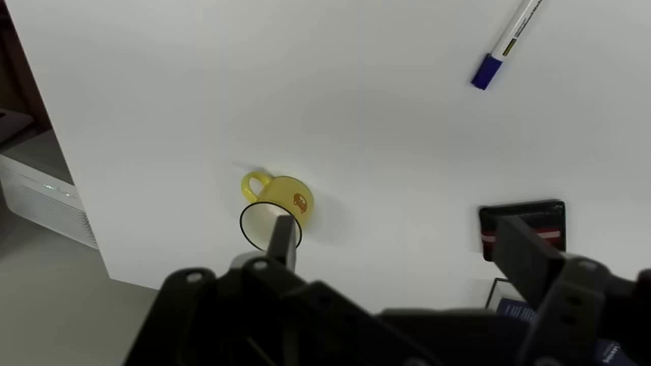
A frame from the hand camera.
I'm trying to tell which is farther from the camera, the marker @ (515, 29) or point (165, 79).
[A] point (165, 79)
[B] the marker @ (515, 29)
A

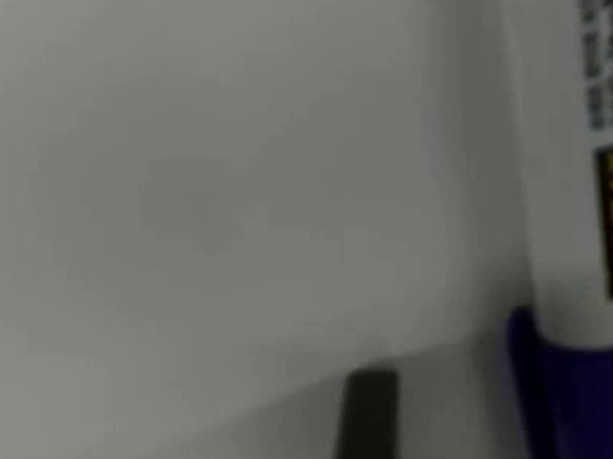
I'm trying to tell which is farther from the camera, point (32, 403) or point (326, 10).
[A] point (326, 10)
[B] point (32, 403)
B

